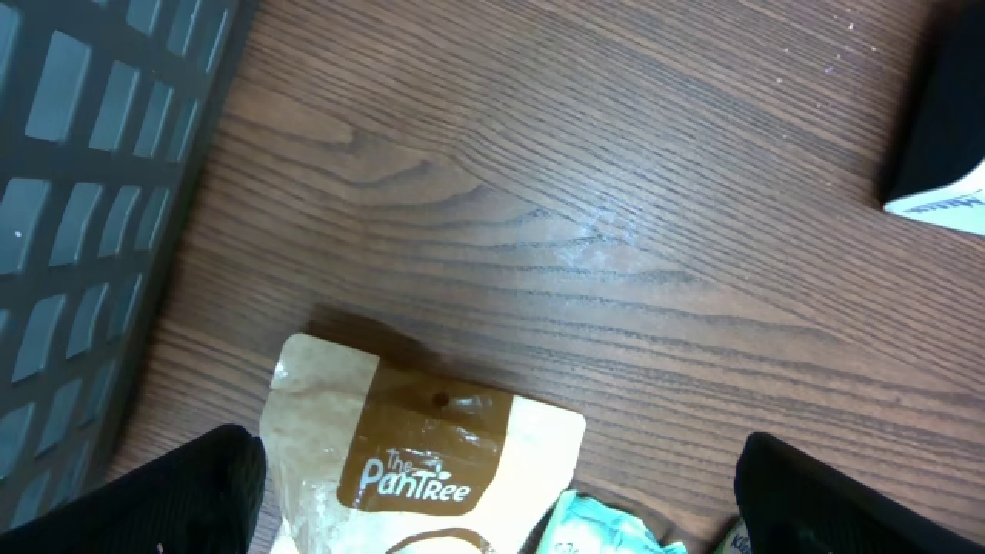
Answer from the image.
How much lateral travel brings the tool tip in line with the brown snack pouch @ (422, 460)? Tell me briefly.
Answer: It comes to 0.032 m left.
What's the forward offset of the brown snack pouch @ (422, 460) from the fingertips along the tool axis? Tell me briefly.
Answer: Roughly 0.097 m.
